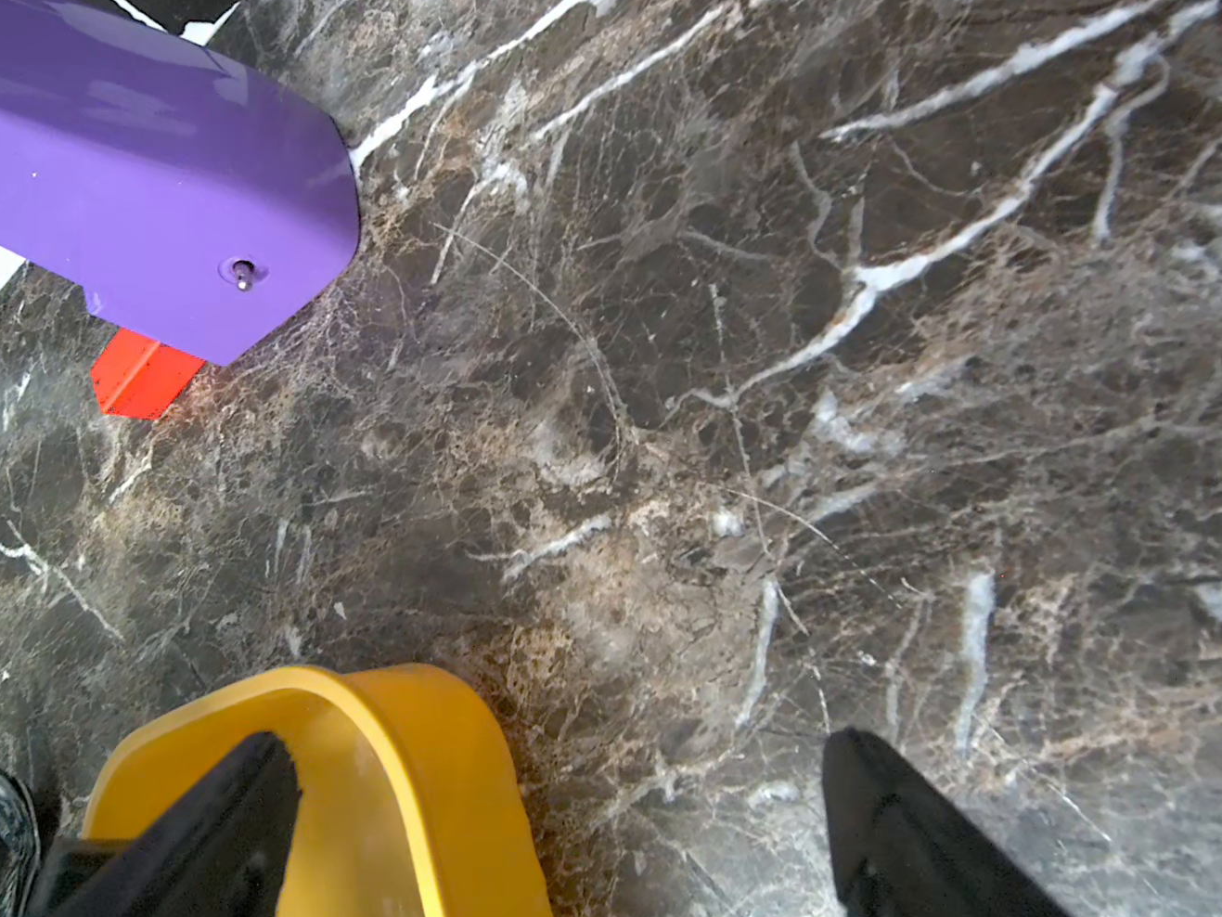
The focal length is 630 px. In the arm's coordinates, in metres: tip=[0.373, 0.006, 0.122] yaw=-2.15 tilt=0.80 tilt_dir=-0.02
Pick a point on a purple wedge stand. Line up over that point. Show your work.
Purple wedge stand: at (94, 142)
Where the gripper would land: (731, 642)
Offset right in the image ≈ -0.179 m
Offset up in the image ≈ 0.147 m
Image right, in the arm's axes = (cos(yaw), sin(yaw)) = (cos(-2.15), sin(-2.15)) = (-0.547, -0.837)
Image up, in the arm's axes = (-sin(yaw), cos(yaw)) = (0.837, -0.547)
Move = offset right · image right + offset up · image up = -0.179 · (-0.547, -0.837) + 0.147 · (0.837, -0.547) = (0.221, 0.069) m
Goal = tip + move = (0.373, 0.006) + (0.221, 0.069) = (0.594, 0.075) m
Distance to move = √(0.221² + 0.069²) = 0.232 m
Lined up before the move (within 0.02 m)? 0.232 ≥ 0.02, so no
